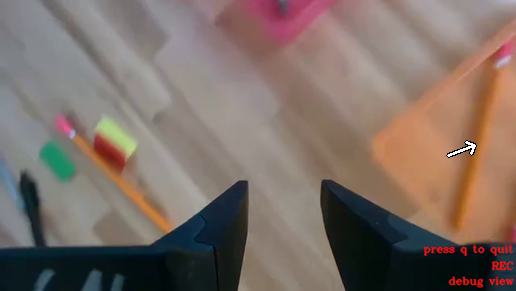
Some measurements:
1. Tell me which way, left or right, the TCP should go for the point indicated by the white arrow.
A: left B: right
B: right
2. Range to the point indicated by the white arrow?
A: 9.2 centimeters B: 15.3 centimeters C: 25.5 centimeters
C: 25.5 centimeters
